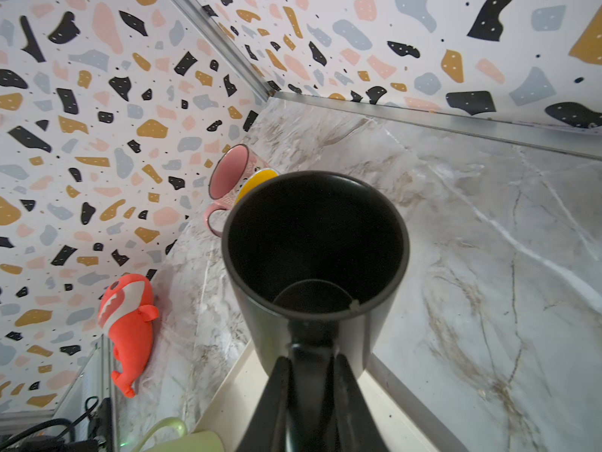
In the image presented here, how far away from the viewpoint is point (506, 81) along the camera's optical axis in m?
0.25

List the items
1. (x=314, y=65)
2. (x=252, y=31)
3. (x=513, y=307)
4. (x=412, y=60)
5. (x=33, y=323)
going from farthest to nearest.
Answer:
(x=33, y=323) > (x=252, y=31) > (x=314, y=65) > (x=412, y=60) > (x=513, y=307)

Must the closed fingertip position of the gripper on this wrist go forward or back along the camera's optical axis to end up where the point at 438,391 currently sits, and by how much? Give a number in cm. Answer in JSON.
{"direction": "forward", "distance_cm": 12.6}

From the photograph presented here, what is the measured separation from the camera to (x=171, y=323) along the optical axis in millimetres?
534

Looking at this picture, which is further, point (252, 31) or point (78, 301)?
point (78, 301)

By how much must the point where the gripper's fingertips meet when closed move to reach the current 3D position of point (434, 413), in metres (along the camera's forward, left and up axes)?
(0.122, -0.113, -0.102)

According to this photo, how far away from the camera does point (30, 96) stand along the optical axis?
0.49 metres

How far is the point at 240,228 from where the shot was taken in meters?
0.12

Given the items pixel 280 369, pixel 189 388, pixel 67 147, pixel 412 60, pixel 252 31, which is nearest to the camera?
pixel 280 369

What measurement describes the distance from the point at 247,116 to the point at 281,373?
729 mm

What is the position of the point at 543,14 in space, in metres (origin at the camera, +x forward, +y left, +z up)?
(0.191, -0.191, 0.155)

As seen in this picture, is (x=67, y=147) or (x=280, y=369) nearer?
(x=280, y=369)

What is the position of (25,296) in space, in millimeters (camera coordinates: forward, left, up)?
(606, 628, -150)

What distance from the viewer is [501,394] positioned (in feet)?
0.64

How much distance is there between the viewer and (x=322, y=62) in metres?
0.44

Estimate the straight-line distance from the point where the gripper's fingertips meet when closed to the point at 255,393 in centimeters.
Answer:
29.4

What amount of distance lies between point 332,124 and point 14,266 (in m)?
0.73

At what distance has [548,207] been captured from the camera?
220 millimetres

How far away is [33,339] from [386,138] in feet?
2.98

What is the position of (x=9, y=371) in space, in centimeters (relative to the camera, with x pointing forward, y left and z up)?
(64.5, 70.6, -32.9)

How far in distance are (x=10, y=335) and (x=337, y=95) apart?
2.939 feet

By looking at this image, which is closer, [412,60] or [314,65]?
[412,60]

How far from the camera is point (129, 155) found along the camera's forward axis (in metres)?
0.61

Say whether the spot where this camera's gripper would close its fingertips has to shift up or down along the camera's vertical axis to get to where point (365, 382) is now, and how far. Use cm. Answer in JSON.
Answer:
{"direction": "down", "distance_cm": 9.8}

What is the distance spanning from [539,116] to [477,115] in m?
0.06

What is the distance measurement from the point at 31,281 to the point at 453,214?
85.6cm

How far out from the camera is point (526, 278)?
0.21 m
